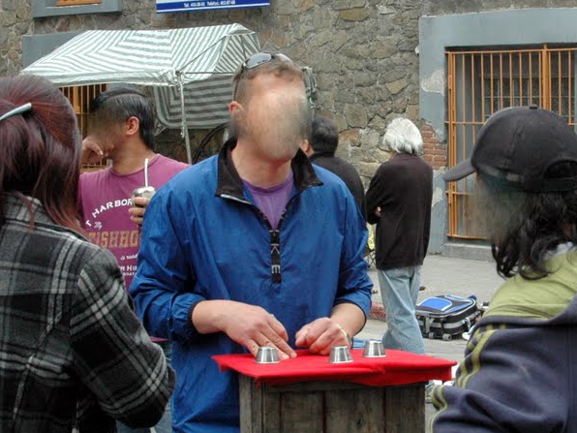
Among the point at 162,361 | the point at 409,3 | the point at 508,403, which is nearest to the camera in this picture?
the point at 508,403

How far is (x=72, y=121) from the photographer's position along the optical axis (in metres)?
2.81

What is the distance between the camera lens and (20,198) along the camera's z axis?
2.68 m

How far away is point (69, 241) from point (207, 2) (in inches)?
626

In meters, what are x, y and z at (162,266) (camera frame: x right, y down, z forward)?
(-0.35, 0.14, 3.56)

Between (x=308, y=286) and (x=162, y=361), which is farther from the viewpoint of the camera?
(x=308, y=286)

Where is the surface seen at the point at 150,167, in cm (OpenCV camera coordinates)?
(-55, -20, 509)

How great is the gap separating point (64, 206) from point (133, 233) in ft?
7.49

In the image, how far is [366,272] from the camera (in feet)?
12.6

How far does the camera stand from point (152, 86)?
18189mm

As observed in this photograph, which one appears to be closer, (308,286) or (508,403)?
(508,403)

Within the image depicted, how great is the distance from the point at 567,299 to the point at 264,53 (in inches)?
63.9

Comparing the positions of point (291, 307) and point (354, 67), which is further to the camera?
point (354, 67)

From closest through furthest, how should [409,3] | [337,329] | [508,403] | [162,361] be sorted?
[508,403], [162,361], [337,329], [409,3]

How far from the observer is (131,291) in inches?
142

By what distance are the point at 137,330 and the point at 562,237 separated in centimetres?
91

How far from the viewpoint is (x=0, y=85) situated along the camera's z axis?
2788 millimetres

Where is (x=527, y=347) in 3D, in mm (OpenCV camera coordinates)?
(433, 237, 2305)

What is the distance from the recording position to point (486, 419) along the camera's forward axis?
2.28 metres

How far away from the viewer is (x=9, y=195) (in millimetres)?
2684

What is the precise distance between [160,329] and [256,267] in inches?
12.4

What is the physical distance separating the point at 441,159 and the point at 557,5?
233 centimetres

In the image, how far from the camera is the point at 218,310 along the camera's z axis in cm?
339
